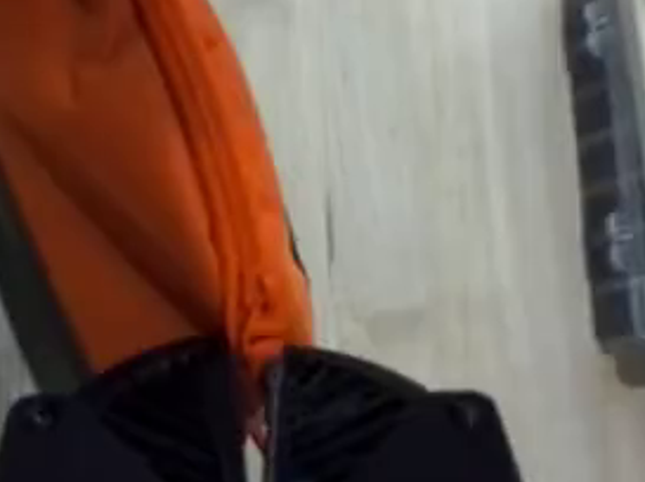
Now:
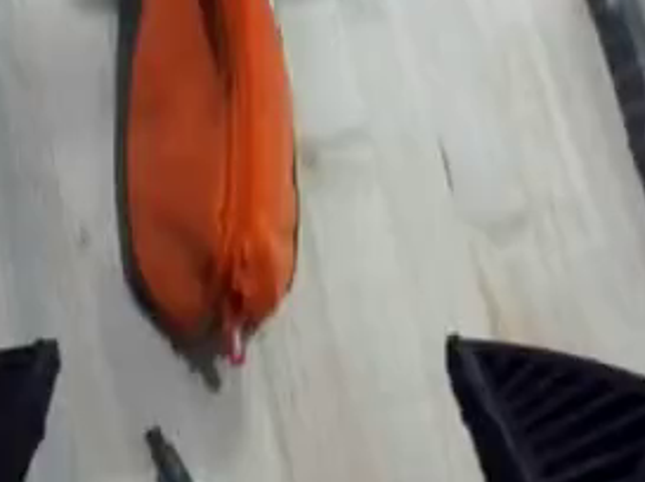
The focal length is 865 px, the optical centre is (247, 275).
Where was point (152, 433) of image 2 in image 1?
out of view
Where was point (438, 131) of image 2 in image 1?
[327, 179]
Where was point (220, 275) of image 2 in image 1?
moved
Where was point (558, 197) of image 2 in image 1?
[475, 291]
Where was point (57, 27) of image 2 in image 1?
out of view
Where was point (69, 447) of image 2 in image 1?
out of view
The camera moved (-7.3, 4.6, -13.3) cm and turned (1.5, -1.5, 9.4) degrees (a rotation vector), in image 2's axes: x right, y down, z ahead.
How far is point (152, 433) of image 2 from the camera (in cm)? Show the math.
Match in image 1: out of view, so can't triangulate
Depth ≈ 40.2 cm
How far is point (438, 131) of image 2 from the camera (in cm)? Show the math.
Match in image 1: (327, 179)
Lens distortion: small
Without the rotation = (327, 179) rotated by (-1.5, 1.5, -9.4) degrees = (335, 188)
Shift in x = 335 − 438 = -103 px
Pixels from centre = 335 − 247 = 88 px
Depth = (focal length × move right − pixels from centre × move ahead) / shift = (865 × (-7.3) − 88 × (-13.3)) / (-103) = (-6314.5 − (-1170.4)) / (-103) = -5144.1 / (-103) = 49.9 cm
